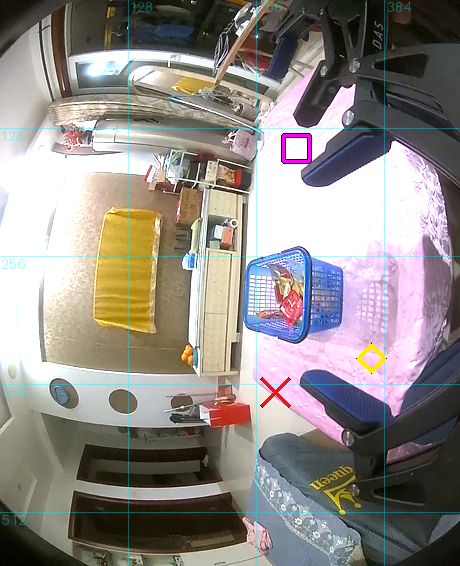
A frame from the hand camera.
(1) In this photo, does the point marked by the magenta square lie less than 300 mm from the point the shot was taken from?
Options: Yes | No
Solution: No
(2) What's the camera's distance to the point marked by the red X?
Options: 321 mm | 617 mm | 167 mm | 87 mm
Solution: 617 mm
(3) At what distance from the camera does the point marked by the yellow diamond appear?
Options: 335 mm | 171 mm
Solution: 335 mm
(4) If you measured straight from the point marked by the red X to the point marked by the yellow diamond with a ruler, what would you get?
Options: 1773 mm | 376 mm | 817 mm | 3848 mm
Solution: 376 mm
